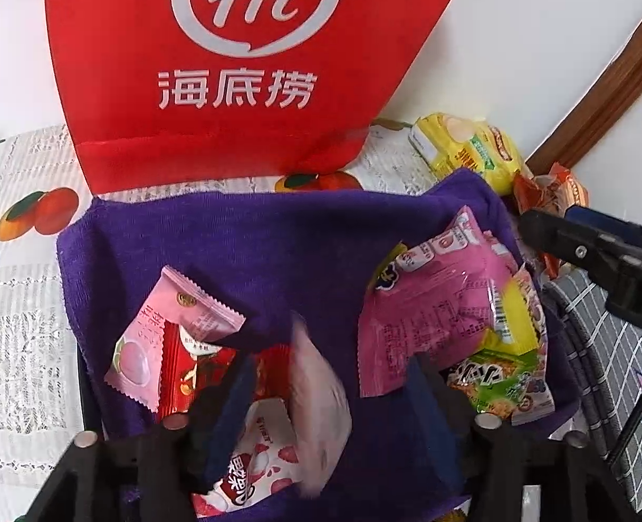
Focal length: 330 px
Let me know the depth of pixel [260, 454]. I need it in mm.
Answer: 126 mm
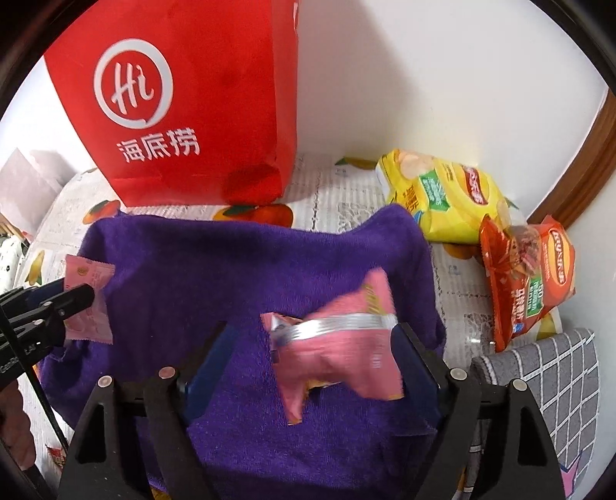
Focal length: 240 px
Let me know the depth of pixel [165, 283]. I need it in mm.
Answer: 179 mm
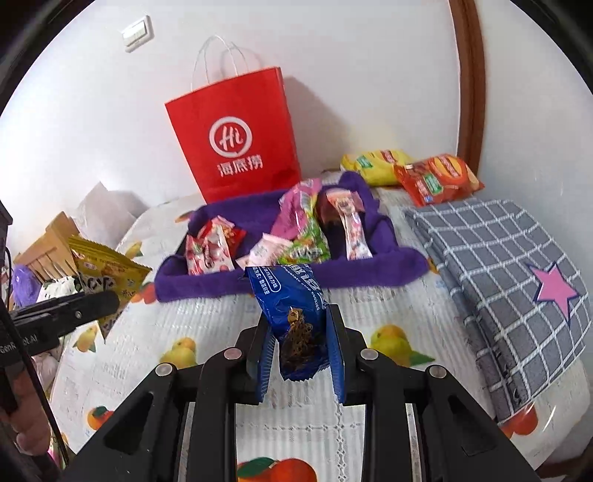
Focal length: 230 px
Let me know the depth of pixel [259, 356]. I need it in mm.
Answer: 77 mm
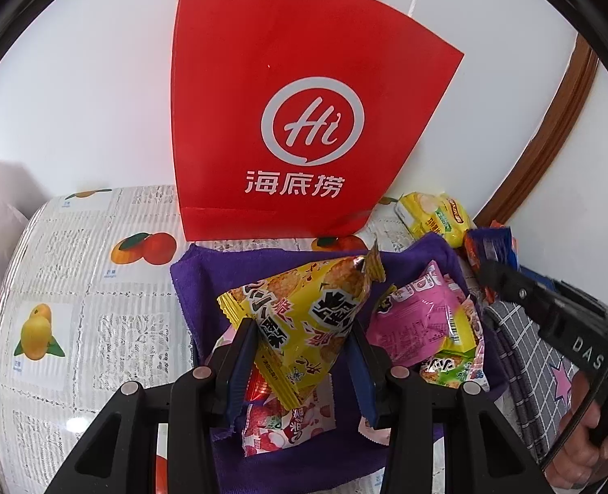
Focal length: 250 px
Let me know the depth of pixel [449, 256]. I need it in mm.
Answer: 304 mm
